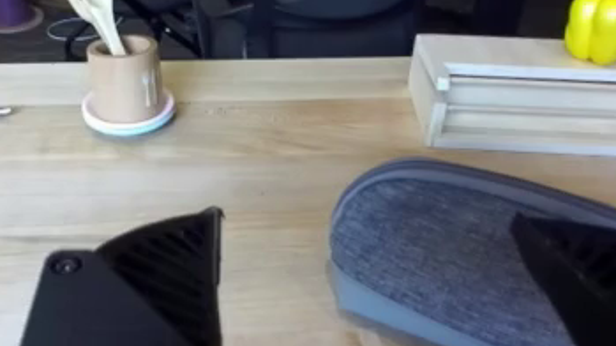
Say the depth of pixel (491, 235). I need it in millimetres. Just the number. 354
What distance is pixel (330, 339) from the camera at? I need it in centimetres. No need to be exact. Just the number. 36
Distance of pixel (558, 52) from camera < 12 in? No.
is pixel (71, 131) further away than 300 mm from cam Yes.
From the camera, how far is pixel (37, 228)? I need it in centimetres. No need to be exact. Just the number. 41
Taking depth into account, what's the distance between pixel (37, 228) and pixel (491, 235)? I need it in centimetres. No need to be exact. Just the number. 28
